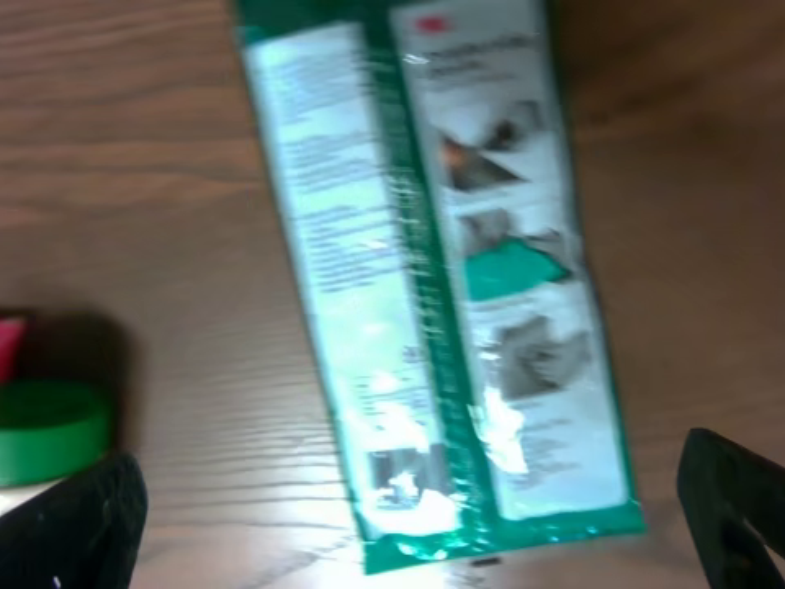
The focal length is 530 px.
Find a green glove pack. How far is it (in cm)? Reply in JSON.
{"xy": [411, 116], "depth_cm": 23.2}
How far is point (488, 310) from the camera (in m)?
0.238
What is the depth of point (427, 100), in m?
0.230
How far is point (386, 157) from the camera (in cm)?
23.5
